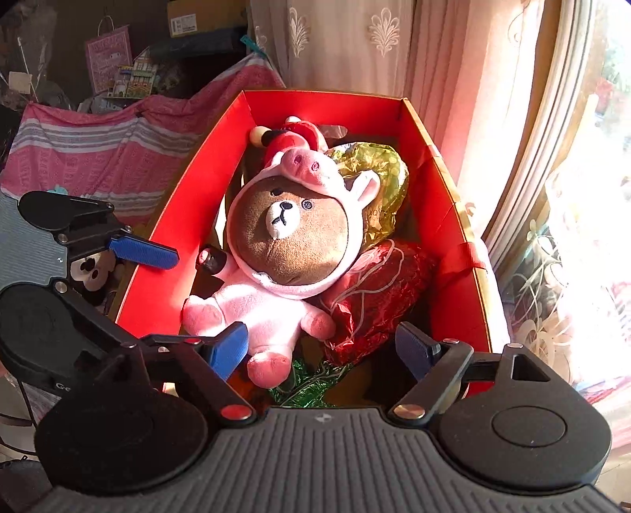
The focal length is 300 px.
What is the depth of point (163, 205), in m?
0.230
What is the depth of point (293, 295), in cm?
26.6
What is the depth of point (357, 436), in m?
0.049
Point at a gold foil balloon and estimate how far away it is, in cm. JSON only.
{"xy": [355, 157], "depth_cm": 31.9}
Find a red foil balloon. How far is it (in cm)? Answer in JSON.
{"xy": [366, 303], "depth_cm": 24.9}
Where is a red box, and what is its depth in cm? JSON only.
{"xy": [152, 302], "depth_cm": 20.2}
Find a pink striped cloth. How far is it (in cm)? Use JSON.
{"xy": [121, 157], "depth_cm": 65.3}
